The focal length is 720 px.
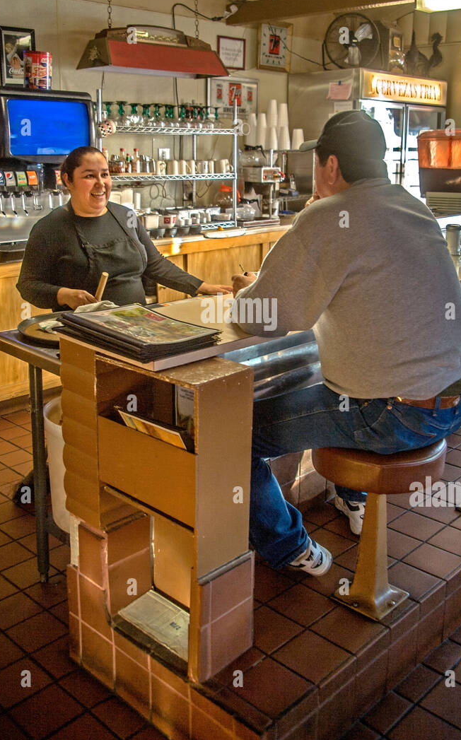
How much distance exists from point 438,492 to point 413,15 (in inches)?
267

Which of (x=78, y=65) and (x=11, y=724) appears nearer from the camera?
(x=11, y=724)

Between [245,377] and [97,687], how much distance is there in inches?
46.6

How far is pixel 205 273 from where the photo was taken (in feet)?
20.1

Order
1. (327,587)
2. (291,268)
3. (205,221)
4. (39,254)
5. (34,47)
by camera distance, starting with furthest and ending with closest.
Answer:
(205,221) > (34,47) > (39,254) > (327,587) > (291,268)

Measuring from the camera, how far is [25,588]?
9.38 feet

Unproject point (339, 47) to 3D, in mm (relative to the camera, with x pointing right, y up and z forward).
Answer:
(1175, 3467, 7628)

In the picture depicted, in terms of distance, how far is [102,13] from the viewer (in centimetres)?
591

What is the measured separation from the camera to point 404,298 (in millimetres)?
2099

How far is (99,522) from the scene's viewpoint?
2.22 meters

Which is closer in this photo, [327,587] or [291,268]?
[291,268]

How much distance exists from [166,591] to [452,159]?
122 inches

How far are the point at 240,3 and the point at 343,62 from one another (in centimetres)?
133

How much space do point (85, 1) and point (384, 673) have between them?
5.52 metres

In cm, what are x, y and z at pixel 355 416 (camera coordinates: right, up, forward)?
(39, -14, 224)

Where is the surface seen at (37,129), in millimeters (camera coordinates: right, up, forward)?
(-1302, 1625, 4837)

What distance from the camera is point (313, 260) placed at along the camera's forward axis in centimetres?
211

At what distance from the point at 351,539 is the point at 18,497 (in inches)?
63.5

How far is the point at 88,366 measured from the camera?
2.14m

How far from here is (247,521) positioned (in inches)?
81.8

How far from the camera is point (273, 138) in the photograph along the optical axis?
7.37 meters

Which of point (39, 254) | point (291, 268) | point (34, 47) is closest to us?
point (291, 268)

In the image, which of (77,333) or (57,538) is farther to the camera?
(57,538)
